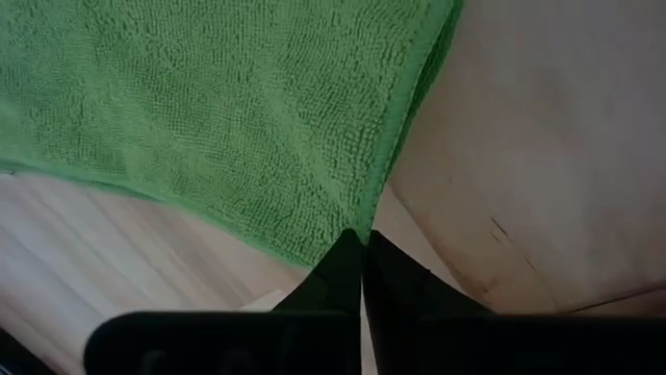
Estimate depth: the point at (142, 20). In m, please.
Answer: 0.151 m
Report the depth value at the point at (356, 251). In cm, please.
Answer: 8.7 cm
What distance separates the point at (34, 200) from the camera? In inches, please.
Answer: 8.9 in
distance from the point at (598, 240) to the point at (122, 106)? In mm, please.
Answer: 233 mm
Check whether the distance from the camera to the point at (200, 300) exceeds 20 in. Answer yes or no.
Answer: No
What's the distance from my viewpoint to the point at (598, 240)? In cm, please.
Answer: 14.3 cm
